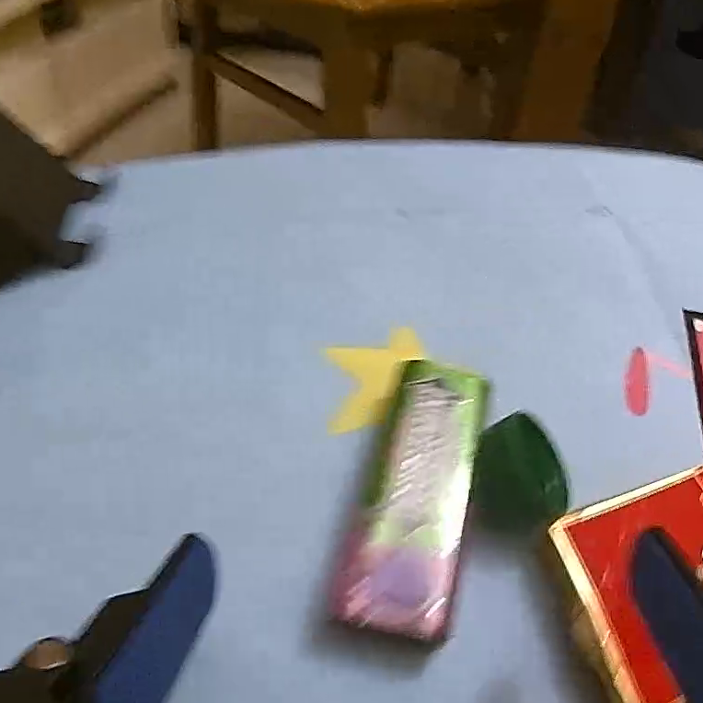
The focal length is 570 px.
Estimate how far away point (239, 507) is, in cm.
15.2
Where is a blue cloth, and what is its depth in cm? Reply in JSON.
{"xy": [195, 415], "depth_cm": 16.8}
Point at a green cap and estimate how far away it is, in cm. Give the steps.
Position in the image: (522, 475)
Edge pixels: (493, 423), (539, 528)
Size in the image = sqrt((539 - 493)^2 + (528 - 423)^2) = 115 px
Physical size: about 3.2 cm
Distance = focal length * physical size / size in the image = 570 * 3.2 / 115 = 15.9 cm
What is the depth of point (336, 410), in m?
0.176
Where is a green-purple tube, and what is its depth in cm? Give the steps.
Position in the image: (415, 505)
Edge pixels: (367, 488), (468, 510)
Size in the image = sqrt((468 - 367)^2 + (510 - 488)^2) = 103 px
Physical size: about 2.6 cm
Distance = focal length * physical size / size in the image = 570 * 2.6 / 103 = 14.4 cm
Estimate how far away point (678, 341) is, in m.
0.211
